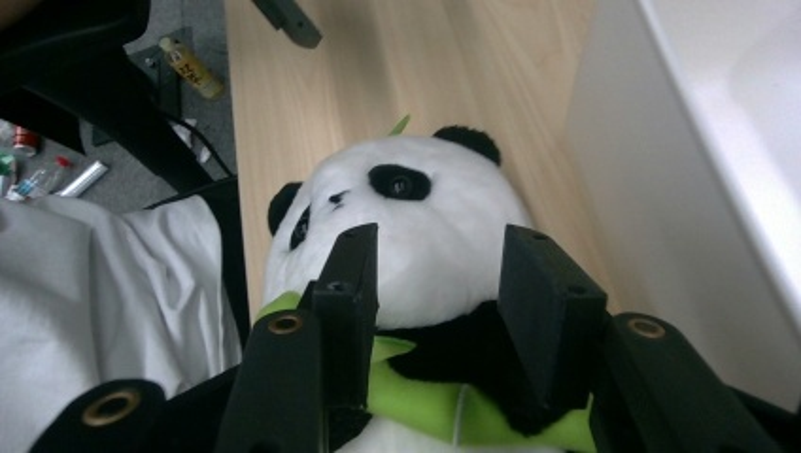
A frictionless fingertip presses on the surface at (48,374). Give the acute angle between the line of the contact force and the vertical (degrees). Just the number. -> 33
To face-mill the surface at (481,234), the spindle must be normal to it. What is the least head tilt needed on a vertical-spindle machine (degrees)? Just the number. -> 31
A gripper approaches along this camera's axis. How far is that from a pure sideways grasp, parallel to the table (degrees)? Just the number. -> 69
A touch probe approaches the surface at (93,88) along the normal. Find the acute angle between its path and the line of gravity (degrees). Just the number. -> 81
